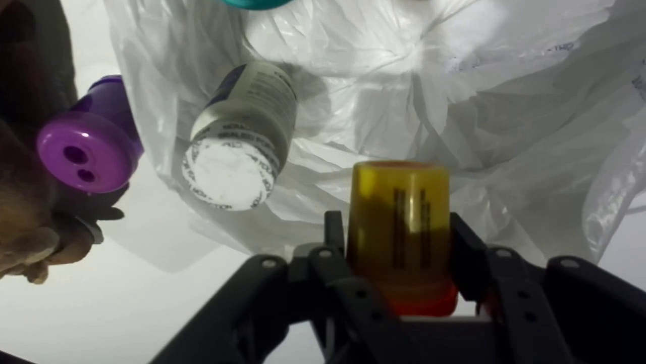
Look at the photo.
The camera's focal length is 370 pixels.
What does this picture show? A black gripper holds a yellow-orange object with a red end above a crumpled plastic bag, with a white bottle and a purple item nearby.
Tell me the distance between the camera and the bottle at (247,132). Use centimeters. Around 15.3 centimetres.
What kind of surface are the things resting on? A white surface, partly covered by a plastic bag
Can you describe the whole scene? A black gripper at the bottom holds a see-through yellow-orange object with dark markings and a red end. Behind it, a white bottle with a printed seal over its mouth lies on a crumpled, whitish plastic bag, and part of a teal object shows at the top edge. On the left are a purple item with two holes in its end and a dark brown, lumpy object.
